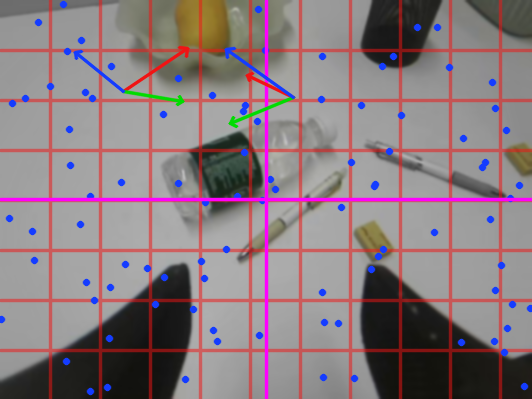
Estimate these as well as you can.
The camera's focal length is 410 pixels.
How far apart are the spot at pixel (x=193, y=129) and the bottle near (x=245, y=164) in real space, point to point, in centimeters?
11.8 centimeters
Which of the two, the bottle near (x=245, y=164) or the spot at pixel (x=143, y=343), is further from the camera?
The bottle near (x=245, y=164)
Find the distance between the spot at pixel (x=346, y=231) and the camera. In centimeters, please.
38.9 centimeters
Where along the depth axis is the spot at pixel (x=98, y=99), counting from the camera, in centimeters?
48.3 centimeters
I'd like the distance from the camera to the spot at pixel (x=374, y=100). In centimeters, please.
49.1 centimeters
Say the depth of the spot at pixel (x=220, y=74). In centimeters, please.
51.1 centimeters
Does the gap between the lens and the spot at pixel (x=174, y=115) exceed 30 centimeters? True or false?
True
